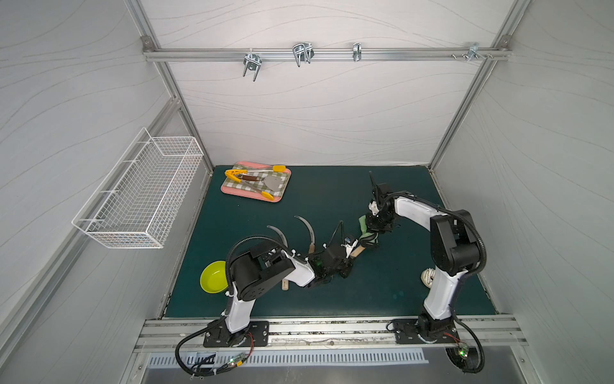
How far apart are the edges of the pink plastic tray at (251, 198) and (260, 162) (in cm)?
22.3
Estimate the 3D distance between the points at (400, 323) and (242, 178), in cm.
89.6
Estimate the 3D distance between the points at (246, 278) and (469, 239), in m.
0.50
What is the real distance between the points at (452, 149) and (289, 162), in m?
0.81
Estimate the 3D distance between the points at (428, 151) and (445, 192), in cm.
22.6
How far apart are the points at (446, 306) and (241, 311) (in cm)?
52.7
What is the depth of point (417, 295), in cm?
83.0
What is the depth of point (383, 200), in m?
0.76
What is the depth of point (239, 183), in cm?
113.6
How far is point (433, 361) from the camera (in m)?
0.71
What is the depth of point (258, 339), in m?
0.73
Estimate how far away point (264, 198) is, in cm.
109.6
